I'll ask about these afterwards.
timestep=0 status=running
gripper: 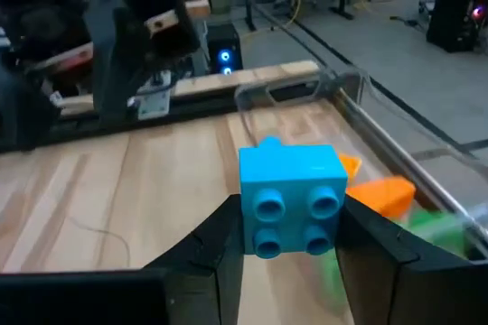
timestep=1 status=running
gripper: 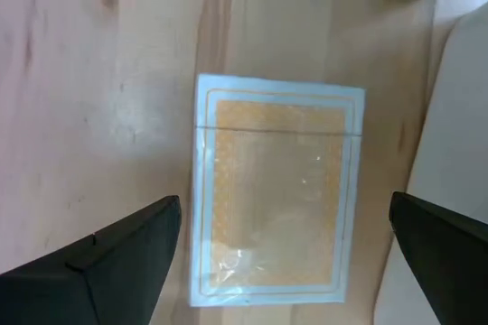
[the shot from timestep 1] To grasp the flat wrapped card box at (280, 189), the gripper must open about 6.8 cm.
